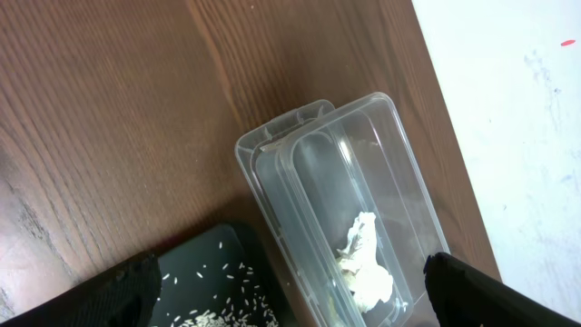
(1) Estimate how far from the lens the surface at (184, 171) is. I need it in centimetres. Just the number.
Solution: 29.4
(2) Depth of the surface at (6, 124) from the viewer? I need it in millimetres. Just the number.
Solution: 231
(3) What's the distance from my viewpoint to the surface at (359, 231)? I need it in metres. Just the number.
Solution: 0.367
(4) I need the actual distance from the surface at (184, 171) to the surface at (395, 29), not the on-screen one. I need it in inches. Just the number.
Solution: 14.8
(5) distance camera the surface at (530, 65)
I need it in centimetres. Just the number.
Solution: 38.8
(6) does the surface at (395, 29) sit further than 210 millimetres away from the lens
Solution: Yes.
